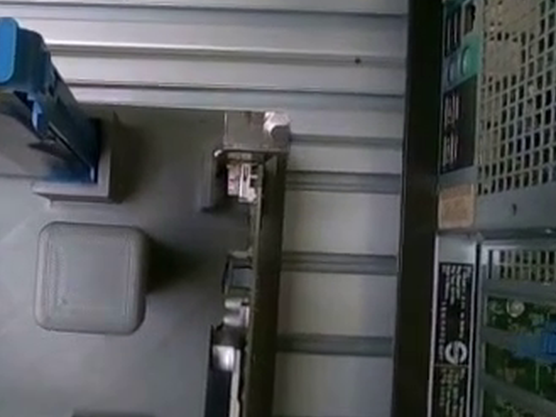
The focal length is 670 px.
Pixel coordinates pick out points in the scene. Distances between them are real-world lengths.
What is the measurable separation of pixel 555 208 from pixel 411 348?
0.384 feet

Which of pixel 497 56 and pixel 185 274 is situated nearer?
pixel 497 56

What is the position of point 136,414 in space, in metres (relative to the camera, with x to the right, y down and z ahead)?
(-0.067, 0.097, 0.305)

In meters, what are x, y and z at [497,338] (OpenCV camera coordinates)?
(0.092, 0.056, 0.297)

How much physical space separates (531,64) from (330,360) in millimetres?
161

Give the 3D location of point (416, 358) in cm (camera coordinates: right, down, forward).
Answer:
(6.2, 6.9, 31.1)

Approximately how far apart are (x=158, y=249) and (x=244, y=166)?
0.089 m

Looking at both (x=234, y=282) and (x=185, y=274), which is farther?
(x=185, y=274)

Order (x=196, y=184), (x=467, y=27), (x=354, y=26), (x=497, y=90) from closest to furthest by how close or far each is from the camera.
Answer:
(x=497, y=90)
(x=467, y=27)
(x=196, y=184)
(x=354, y=26)

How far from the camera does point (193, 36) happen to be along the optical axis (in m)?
0.328

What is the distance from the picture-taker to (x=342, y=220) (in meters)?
0.331

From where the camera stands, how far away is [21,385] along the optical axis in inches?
11.71

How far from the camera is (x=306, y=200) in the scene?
1.082ft

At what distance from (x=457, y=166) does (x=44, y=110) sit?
182mm

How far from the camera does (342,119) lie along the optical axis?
0.335 metres

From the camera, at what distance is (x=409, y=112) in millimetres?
318

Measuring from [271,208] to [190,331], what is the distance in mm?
70

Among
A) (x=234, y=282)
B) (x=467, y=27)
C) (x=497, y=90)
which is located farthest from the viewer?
(x=467, y=27)

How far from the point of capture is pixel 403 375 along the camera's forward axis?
12.22 inches

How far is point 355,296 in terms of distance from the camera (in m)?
0.329

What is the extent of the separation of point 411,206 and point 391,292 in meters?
0.045

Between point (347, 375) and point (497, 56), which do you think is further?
point (347, 375)

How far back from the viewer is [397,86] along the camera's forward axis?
13.35 inches
